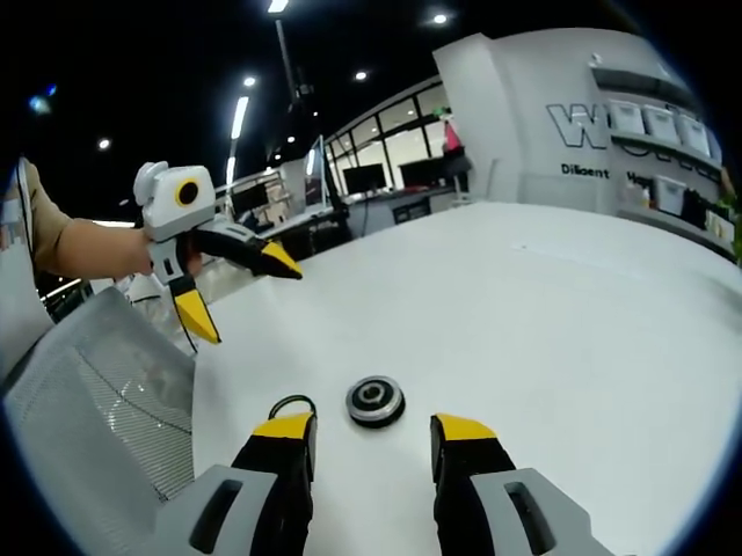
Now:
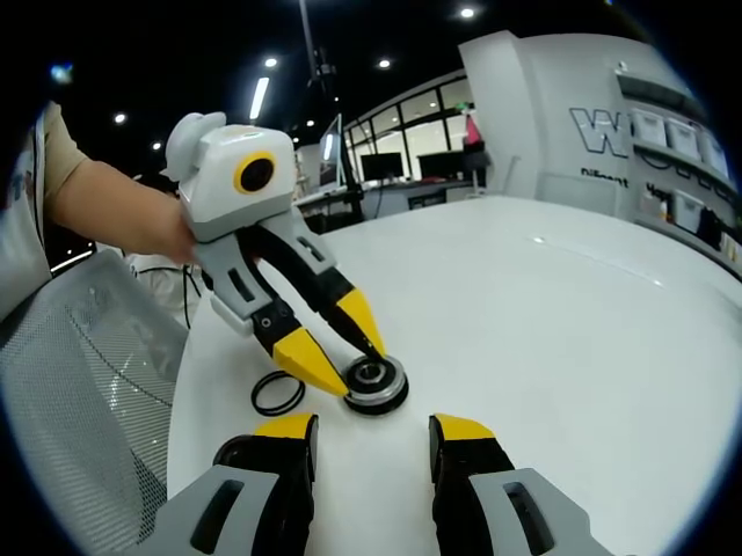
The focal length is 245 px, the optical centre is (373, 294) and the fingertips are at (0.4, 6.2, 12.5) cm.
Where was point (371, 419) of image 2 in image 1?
[374, 432]
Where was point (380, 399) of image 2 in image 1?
[381, 414]
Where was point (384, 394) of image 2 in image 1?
[384, 410]
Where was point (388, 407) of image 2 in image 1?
[389, 421]
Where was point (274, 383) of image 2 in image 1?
[288, 406]
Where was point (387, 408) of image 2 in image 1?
[388, 422]
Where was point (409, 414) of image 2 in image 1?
[408, 426]
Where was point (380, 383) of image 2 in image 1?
[381, 402]
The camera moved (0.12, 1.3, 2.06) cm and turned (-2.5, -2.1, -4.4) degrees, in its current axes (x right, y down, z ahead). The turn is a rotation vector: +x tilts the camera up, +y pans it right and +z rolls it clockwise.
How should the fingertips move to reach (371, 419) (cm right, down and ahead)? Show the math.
Same point in image 1: (374, 432)
Lens distortion: too large to triangulate
Depth by eye ≈ 13.7 cm
Right of the camera ≈ -0.1 cm
Down from the camera ≈ 7.7 cm
Offset = (right, down, depth) - fingertips = (-0.1, 7.7, 13.7) - (0.4, 6.2, 12.5) = (-0.5, 1.5, 1.2) cm
Between the fingers? maybe
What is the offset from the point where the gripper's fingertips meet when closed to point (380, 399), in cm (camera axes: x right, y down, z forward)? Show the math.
Same point in image 1: (381, 414)
Lens distortion: small
With the camera's turn undone = (381, 414) rotated by (2.5, 2.1, 4.4) degrees = (381, 402)
Shift in y = 402 - 399 = 3 px, too small to triangulate
Depth by eye ≈ 13.3 cm
Right of the camera ≈ 0.4 cm
Down from the camera ≈ 6.1 cm
Offset = (right, down, depth) - fingertips = (0.4, 6.1, 13.3) - (0.4, 6.2, 12.5) = (0.0, -0.1, 0.8) cm
Between the fingers? maybe
